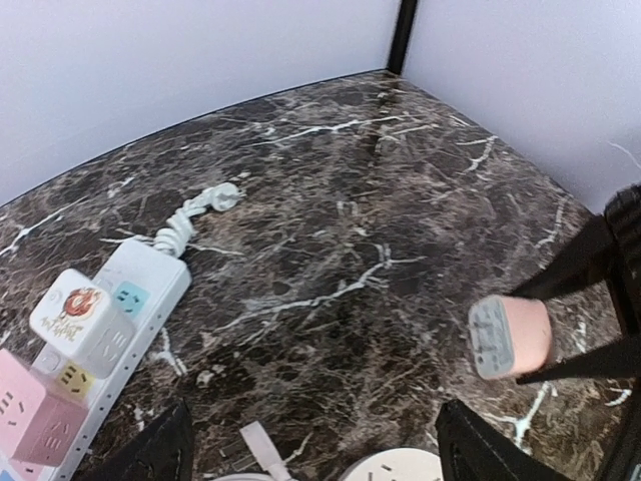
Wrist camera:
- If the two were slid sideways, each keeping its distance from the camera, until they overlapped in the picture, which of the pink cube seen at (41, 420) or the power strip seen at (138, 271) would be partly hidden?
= the power strip
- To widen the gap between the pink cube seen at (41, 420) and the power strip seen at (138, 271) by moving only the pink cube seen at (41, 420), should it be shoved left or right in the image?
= left
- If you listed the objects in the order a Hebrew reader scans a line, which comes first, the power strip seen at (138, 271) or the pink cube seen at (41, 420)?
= the power strip
